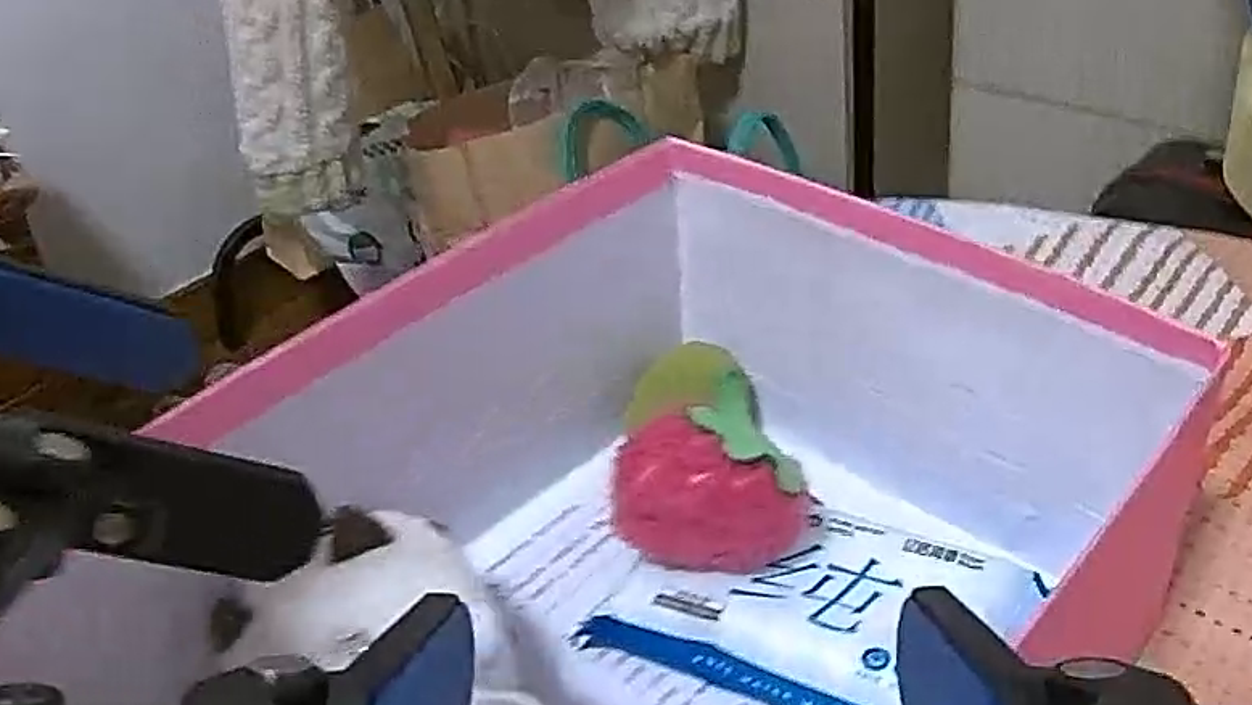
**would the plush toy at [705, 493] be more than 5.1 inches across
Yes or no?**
no

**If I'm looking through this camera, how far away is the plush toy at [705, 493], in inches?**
13.8

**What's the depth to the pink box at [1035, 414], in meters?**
0.352

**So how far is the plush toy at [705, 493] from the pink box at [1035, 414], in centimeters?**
10.2

